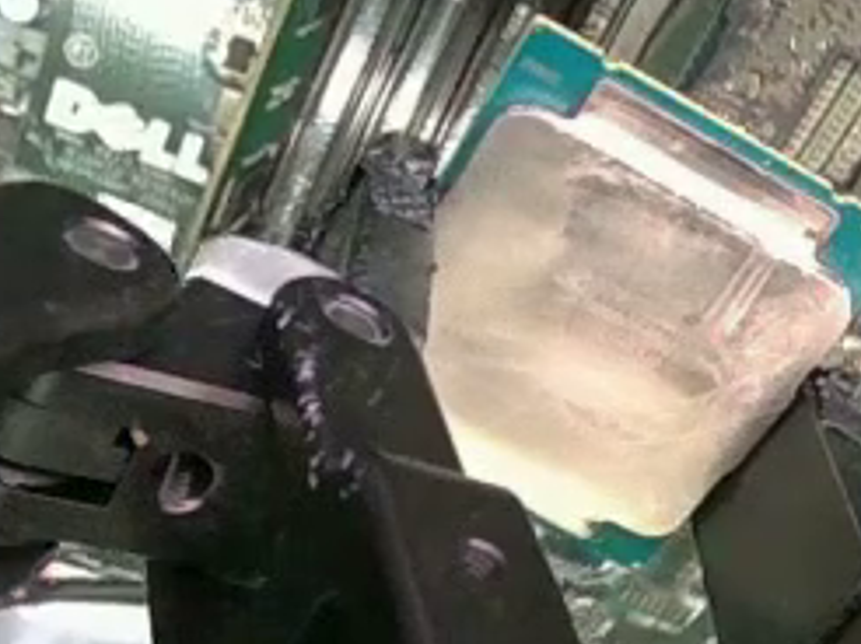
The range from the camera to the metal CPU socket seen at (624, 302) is 14 cm.
